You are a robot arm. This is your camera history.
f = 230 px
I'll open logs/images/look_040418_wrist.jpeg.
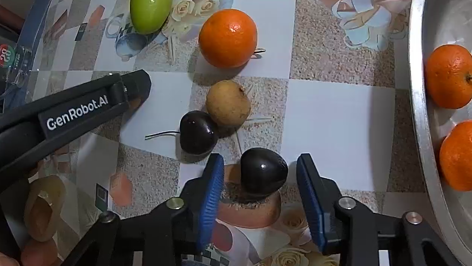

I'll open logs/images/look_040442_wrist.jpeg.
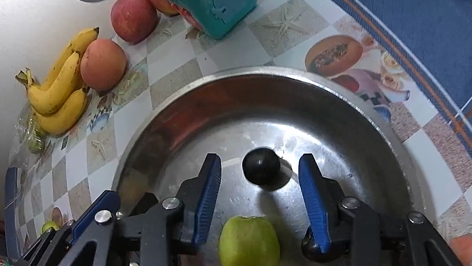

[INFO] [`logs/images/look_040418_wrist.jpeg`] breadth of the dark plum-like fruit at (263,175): 1 inch
